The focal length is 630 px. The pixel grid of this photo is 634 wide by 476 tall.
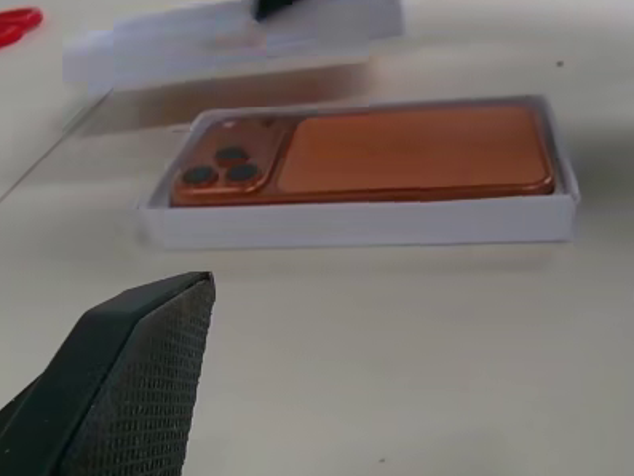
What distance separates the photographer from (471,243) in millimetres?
243

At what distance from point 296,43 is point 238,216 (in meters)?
0.121

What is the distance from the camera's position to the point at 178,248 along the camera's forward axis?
26.9cm

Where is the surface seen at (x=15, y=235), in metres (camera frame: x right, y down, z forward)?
(-0.135, -0.001, 0.294)

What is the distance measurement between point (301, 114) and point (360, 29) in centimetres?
5.7

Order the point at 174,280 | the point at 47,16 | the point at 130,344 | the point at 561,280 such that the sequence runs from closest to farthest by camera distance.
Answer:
the point at 130,344, the point at 174,280, the point at 561,280, the point at 47,16

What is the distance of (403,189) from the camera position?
0.246 m

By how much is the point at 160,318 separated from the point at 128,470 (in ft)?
0.063

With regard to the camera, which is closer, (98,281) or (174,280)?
(174,280)

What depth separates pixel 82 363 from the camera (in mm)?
70

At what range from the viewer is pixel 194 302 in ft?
0.312

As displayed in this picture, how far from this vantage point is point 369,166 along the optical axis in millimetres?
262

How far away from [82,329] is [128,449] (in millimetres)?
15

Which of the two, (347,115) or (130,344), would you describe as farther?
(347,115)

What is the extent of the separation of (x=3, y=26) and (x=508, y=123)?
1.530 ft

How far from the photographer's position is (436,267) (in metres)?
0.235

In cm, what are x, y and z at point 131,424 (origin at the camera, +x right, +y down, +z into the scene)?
(-2.1, 2.1, 7.2)

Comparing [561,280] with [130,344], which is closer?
[130,344]

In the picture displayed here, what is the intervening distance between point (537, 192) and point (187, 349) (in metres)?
0.178

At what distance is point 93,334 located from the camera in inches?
2.93

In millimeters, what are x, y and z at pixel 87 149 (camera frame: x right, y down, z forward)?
(-125, -49, 356)

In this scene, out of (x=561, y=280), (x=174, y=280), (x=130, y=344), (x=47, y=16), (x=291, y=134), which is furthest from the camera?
(x=47, y=16)

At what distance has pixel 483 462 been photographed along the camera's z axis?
0.535 ft
